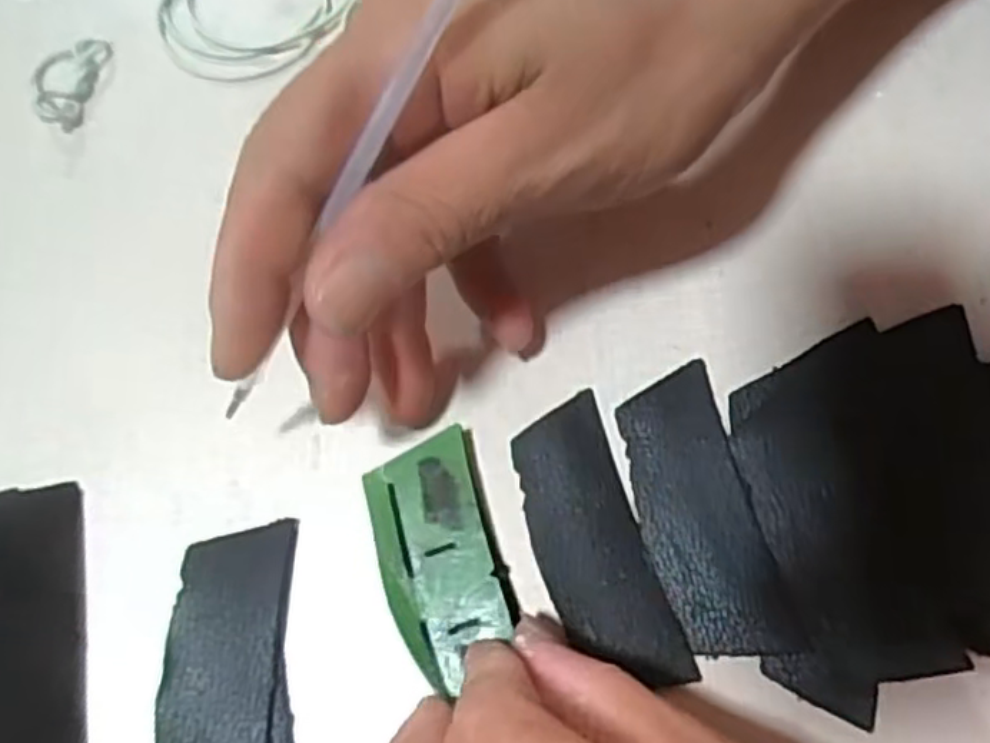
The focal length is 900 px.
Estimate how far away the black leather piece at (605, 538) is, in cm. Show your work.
Opposite edges: (547, 413), (652, 687)
Actual span ≈ 7.1 cm
Span in pixels = sqrt((652 - 547)^2 + (687 - 413)^2) = 293 px
Distance from the camera = focal length * actual span / span in pixels = 900 * 7.1 / 293 = 21.8 cm
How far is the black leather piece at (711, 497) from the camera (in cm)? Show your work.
Opposite edges: (650, 385), (748, 655)
Actual span ≈ 7.0 cm
Span in pixels = sqrt((748 - 650)^2 + (655 - 385)^2) = 287 px
Distance from the camera = focal length * actual span / span in pixels = 900 * 7.0 / 287 = 22.0 cm
